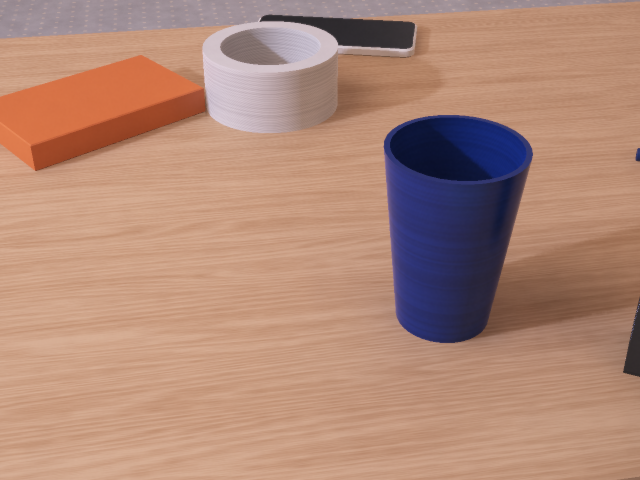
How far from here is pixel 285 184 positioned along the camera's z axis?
620 mm

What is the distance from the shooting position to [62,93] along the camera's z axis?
69.1cm

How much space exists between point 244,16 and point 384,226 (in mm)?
2539

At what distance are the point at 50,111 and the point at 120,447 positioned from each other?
0.325 m

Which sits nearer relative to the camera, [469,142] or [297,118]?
[469,142]

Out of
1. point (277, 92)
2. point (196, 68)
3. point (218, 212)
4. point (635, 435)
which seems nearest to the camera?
point (635, 435)

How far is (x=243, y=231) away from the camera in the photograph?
57.2 cm

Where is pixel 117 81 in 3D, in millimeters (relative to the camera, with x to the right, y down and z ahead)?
(-155, -122, 710)

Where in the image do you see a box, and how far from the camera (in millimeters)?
(94, 110), 667 millimeters

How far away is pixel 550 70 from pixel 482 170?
33.6 cm

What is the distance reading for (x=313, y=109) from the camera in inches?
26.98

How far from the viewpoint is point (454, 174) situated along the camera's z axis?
0.489m

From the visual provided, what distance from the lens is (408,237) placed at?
1.479 feet

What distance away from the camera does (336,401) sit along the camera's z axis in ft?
1.465

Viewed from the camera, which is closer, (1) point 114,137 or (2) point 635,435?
(2) point 635,435

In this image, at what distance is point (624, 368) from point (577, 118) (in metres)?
0.293

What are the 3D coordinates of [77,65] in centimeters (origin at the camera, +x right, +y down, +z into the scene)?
(-20.6, -14.9, 78.7)

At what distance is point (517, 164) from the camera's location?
45.8cm
